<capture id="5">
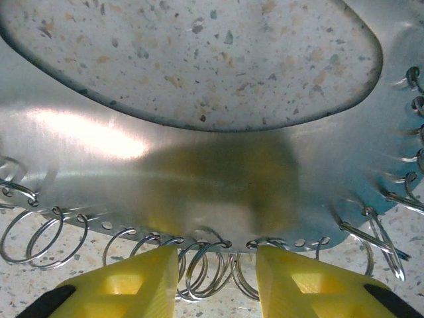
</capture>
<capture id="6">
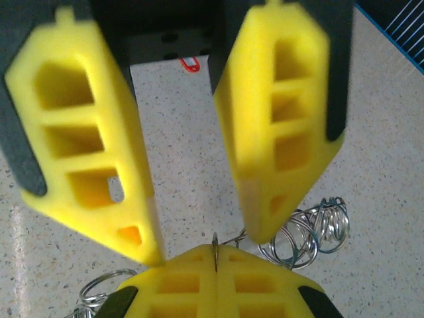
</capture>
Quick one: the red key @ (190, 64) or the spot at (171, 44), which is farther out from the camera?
red key @ (190, 64)
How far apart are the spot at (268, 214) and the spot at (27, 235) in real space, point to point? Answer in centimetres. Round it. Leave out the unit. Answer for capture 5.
10
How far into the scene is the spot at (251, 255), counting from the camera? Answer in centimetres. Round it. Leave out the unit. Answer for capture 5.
11
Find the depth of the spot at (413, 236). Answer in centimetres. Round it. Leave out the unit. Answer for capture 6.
30
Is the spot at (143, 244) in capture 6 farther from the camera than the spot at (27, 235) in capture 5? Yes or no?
No
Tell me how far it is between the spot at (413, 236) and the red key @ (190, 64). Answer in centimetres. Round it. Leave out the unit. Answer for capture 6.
35
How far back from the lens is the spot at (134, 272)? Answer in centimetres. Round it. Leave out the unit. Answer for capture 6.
22
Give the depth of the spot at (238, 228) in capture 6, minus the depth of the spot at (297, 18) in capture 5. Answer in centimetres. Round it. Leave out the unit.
18
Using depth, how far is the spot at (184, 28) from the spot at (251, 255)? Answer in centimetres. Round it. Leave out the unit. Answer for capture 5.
9
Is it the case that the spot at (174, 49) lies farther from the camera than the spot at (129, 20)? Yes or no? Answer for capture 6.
Yes
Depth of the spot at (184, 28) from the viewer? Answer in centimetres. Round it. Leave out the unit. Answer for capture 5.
8
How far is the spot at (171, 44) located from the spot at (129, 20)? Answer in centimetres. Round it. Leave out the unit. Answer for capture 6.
2
